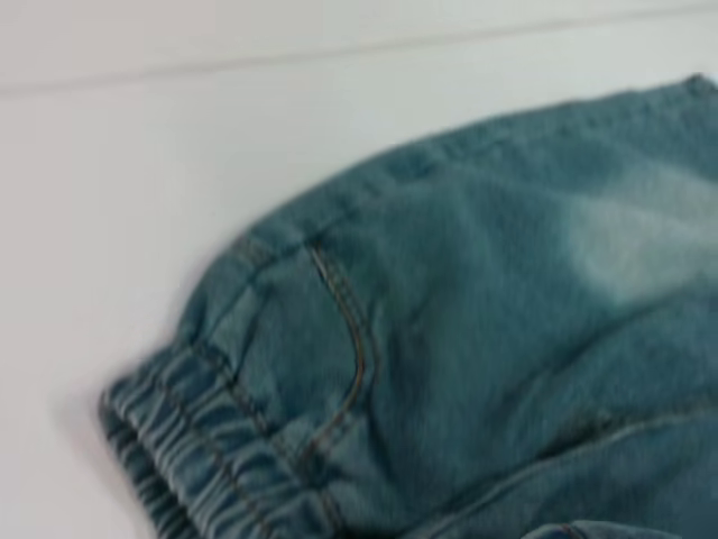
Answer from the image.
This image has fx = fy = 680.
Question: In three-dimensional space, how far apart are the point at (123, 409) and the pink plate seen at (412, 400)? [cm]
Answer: No pink plate visible.

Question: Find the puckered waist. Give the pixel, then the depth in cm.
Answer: (180, 450), 24.5 cm

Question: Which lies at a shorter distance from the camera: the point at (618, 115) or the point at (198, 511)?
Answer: The point at (198, 511).

